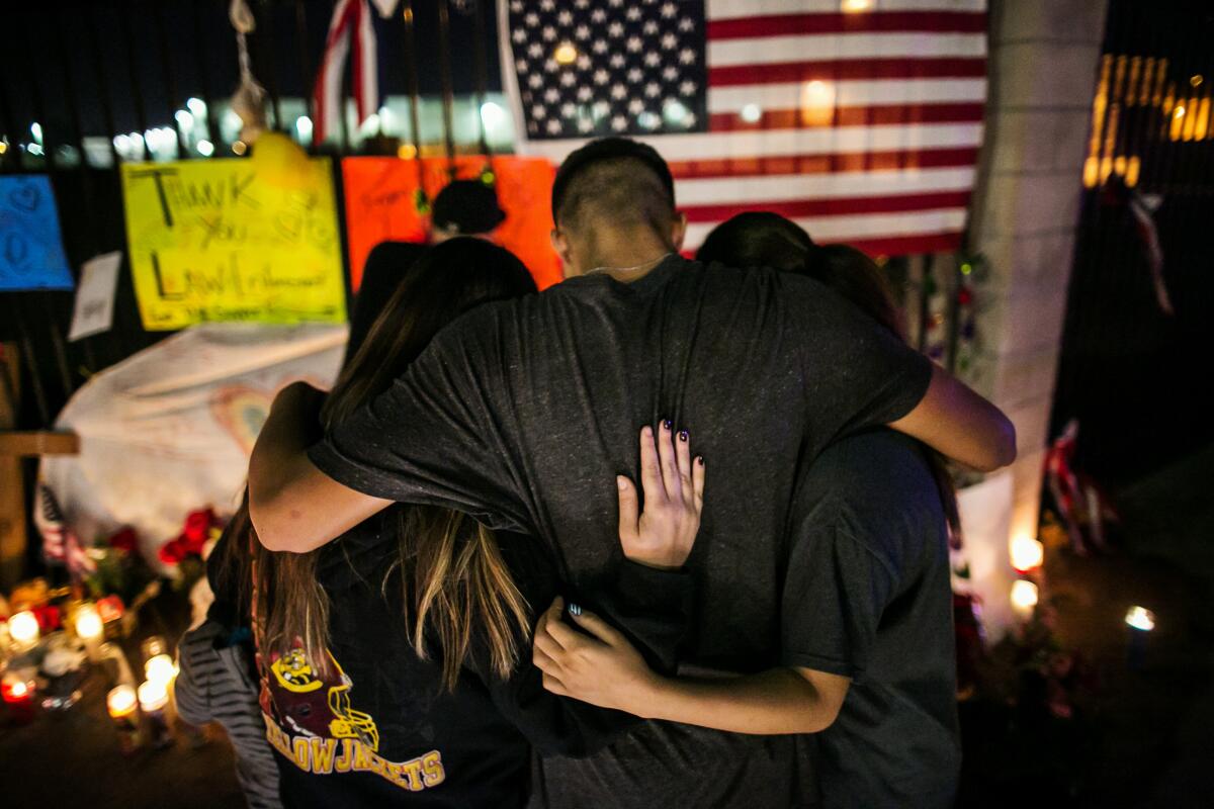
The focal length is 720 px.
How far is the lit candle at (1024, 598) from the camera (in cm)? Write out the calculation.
Edges: (1024, 579), (1025, 617)
Physical size ≈ 20.1 cm
Size in pixels = √((1025 - 1024)² + (617 - 579)²) = 38 px
Distance = focal length · physical size / size in pixels = 720 · 20.1 / 38 = 380.8 cm
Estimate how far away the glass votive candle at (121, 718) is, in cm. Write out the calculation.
Edges: (119, 684), (129, 752)
Physical size ≈ 31.6 cm
Size in pixels = √((129 - 119)² + (752 - 684)²) = 69 px
Distance = focal length · physical size / size in pixels = 720 · 31.6 / 69 = 329.7 cm
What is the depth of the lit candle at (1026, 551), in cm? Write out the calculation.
Edges: (1023, 534), (1023, 572)
Physical size ≈ 20.6 cm
Size in pixels = 572 - 534 = 38 px
Distance = focal length · physical size / size in pixels = 720 · 20.6 / 38 = 390.3 cm
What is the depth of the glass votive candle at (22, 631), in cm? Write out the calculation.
Edges: (25, 610), (25, 647)
Physical size ≈ 18.9 cm
Size in pixels = 647 - 610 = 37 px
Distance = focal length · physical size / size in pixels = 720 · 18.9 / 37 = 367.8 cm
